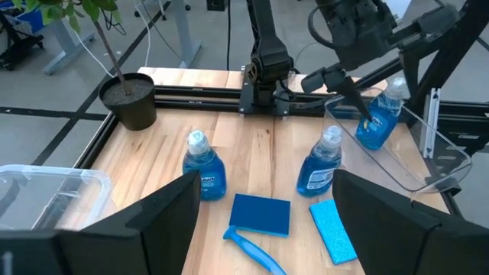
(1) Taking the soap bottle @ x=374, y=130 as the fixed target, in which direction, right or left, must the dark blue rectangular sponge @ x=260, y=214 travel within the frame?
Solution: right
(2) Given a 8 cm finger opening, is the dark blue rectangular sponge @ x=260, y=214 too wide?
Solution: No.
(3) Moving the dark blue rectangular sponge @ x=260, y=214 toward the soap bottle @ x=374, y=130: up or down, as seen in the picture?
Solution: up
